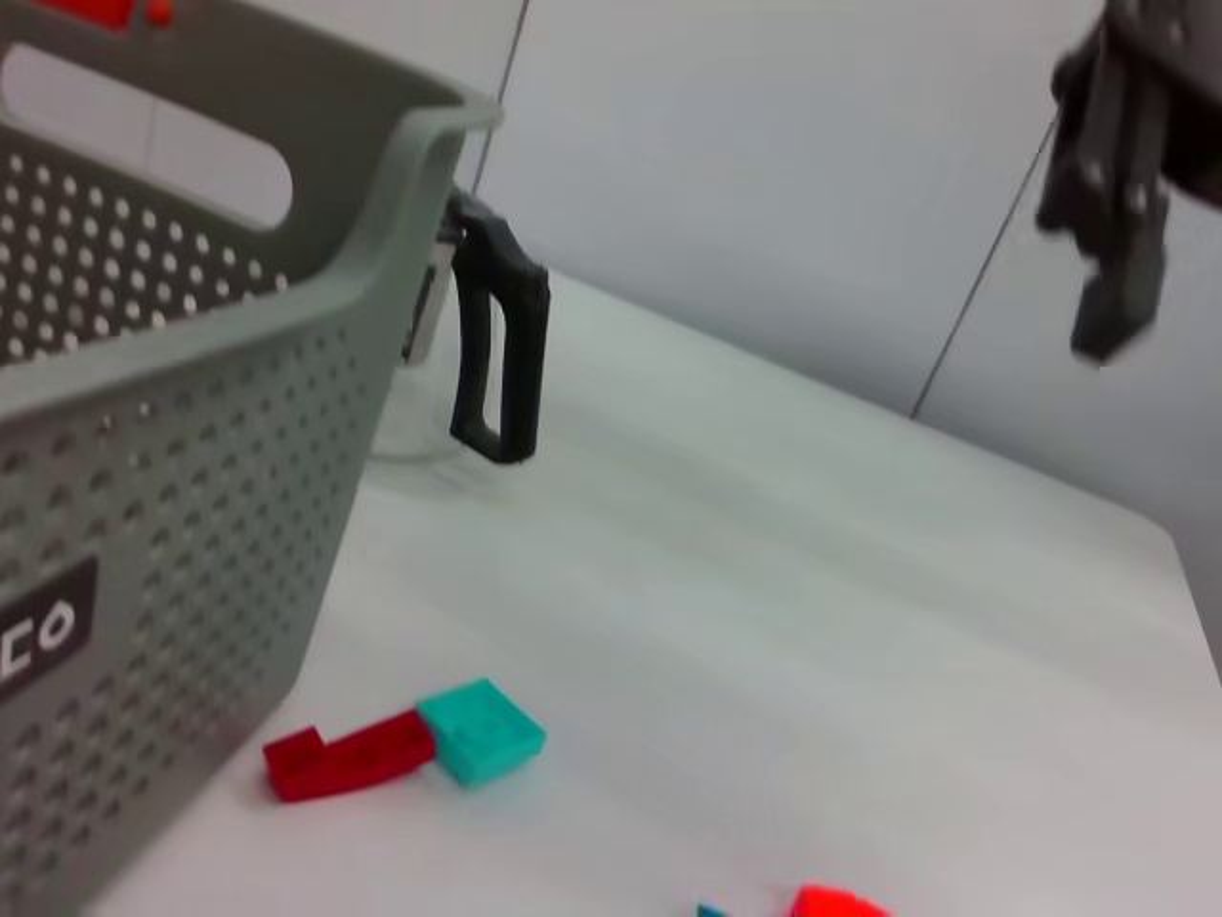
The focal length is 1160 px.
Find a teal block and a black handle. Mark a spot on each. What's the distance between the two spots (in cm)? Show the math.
Teal block: pixel (485, 736), depth ≈ 36.8 cm
Black handle: pixel (493, 268), depth ≈ 49.6 cm
Offset across the image ≈ 17.0 cm
Depth offset = 49.6 - 36.8 = 12.8 cm
Distance = √(offset across the image² + depth offset²) = √(17.0² + 12.8²) = 21.3 cm
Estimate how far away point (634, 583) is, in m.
0.511
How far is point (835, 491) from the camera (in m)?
0.688
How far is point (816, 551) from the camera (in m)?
0.605
